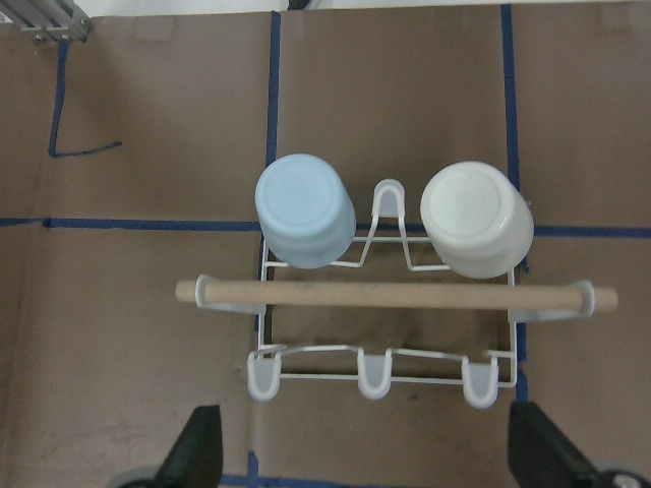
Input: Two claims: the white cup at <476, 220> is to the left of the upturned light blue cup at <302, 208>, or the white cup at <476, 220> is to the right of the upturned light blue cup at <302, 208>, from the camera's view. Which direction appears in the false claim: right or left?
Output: Left
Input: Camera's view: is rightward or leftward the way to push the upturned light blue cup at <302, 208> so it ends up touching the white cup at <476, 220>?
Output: Rightward
